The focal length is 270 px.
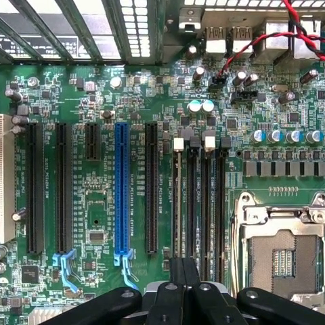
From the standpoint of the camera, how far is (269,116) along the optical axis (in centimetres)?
19.4

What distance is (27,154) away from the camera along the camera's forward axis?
184 mm

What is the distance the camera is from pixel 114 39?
154 mm

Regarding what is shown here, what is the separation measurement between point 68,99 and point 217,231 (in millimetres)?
143

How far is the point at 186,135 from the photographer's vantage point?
19.1 centimetres

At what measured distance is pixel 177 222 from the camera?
7.51 inches

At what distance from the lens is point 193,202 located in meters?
0.19

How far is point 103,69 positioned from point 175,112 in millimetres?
60

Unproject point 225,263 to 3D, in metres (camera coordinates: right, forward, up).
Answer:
(0.045, 0.191, -0.073)

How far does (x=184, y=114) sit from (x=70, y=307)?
16.1 cm

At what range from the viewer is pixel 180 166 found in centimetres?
18.8

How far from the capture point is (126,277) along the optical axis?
17.5 centimetres

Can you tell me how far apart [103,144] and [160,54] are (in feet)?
0.24

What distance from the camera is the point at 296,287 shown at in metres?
0.19

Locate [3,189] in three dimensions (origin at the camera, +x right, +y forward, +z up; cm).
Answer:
(-10.6, 17.6, -1.8)

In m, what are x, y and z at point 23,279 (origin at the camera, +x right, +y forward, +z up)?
(-0.100, 0.188, -0.084)

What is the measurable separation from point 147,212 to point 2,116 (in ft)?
0.38

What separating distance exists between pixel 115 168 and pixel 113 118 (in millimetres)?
37
